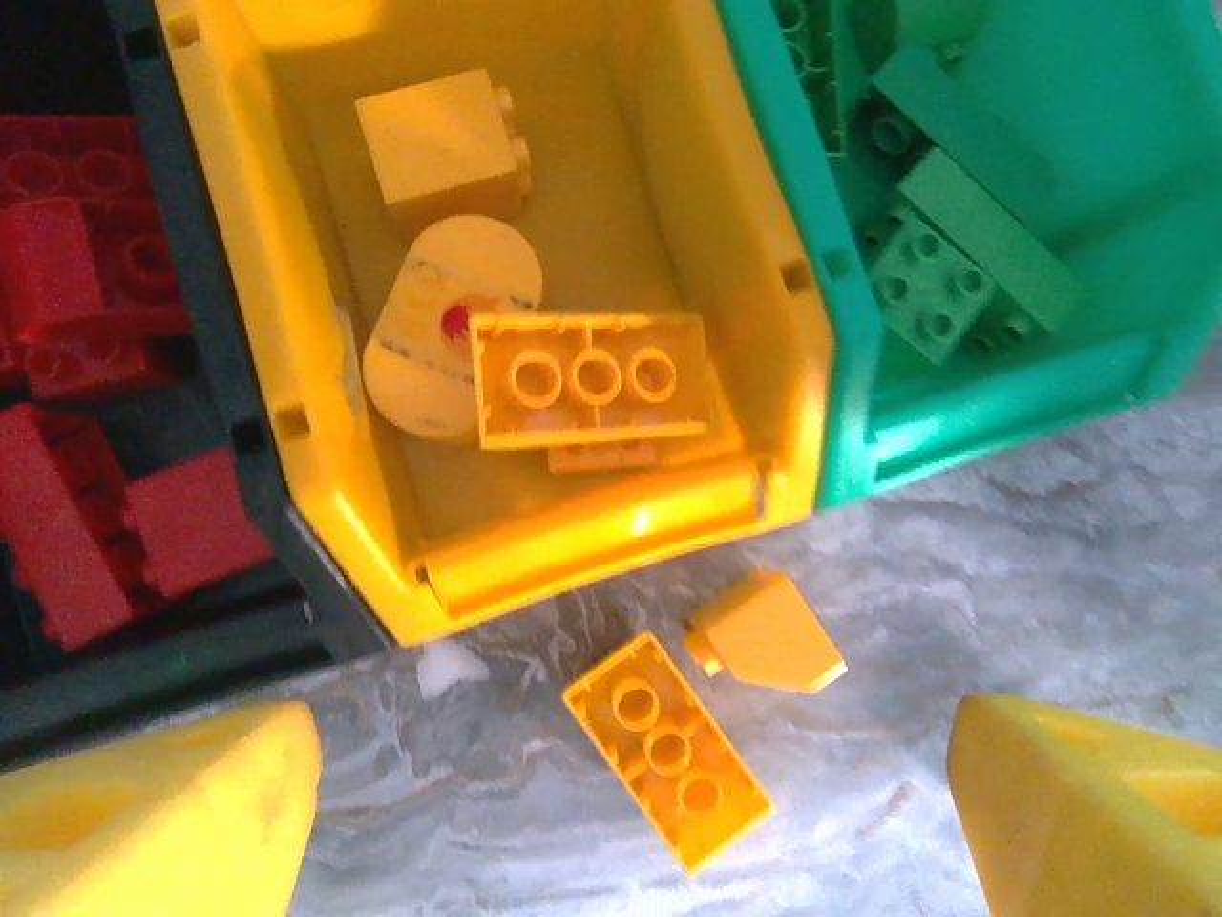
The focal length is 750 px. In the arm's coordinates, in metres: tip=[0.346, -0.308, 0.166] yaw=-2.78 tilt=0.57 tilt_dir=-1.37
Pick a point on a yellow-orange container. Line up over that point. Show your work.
Yellow-orange container: pixel (573, 545)
Going straight down, the gripper lands at: (583, 624)
Gap right in the picture ≈ -0.005 m
Gap up in the picture ≈ 0.024 m
Picture right, in the arm's axes = (cos(yaw), sin(yaw)) = (cos(-2.78), sin(-2.78)) = (-0.935, -0.354)
Picture up, in the arm's axes = (-sin(yaw), cos(yaw)) = (0.354, -0.935)
Move = gap right × picture right + gap up × picture up = -0.005 × (-0.935, -0.354) + 0.024 × (0.354, -0.935) = (0.013, -0.021) m
Target = tip + move = (0.346, -0.308) + (0.013, -0.021) = (0.359, -0.329) m
Distance to move = √(0.013² + (-0.021)²) = 0.025 m
Lined up to begin with (within 0.02 m)? 0.025 ≥ 0.02, so no
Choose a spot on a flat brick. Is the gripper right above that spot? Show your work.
Flat brick: pixel (592, 381)
Going straight down, the gripper lands at: (583, 624)
Gap right in the picture ≈ 0.000 m
Gap up in the picture ≈ 0.067 m
Picture right, in the arm's axes = (cos(yaw), sin(yaw)) = (cos(-2.78), sin(-2.78)) = (-0.935, -0.354)
Picture up, in the arm's axes = (-sin(yaw), cos(yaw)) = (0.354, -0.935)
Move = gap right × picture right + gap up × picture up = 0.000 × (-0.935, -0.354) + 0.067 × (0.354, -0.935) = (0.024, -0.063) m
Target = tip + move = (0.346, -0.308) + (0.024, -0.063) = (0.370, -0.371) m
Distance to move = √(0.024² + (-0.063)²) = 0.067 m
Lined up (within 0.02 m)? 0.067 ≥ 0.02, so no
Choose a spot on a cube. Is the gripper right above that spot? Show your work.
Cube: pixel (443, 148)
Going straight down, the gripper lands at: (583, 624)
Gap right in the picture ≈ -0.041 m
Gap up in the picture ≈ 0.134 m
Picture right, in the arm's axes = (cos(yaw), sin(yaw)) = (cos(-2.78), sin(-2.78)) = (-0.935, -0.354)
Picture up, in the arm's axes = (-sin(yaw), cos(yaw)) = (0.354, -0.935)
Move = gap right × picture right + gap up × picture up = -0.041 × (-0.935, -0.354) + 0.134 × (0.354, -0.935) = (0.086, -0.111) m
Target = tip + move = (0.346, -0.308) + (0.086, -0.111) = (0.432, -0.419) m
Distance to move = √(0.086² + (-0.111)²) = 0.140 m
Lined up (within 0.02 m)? 0.140 ≥ 0.02, so no
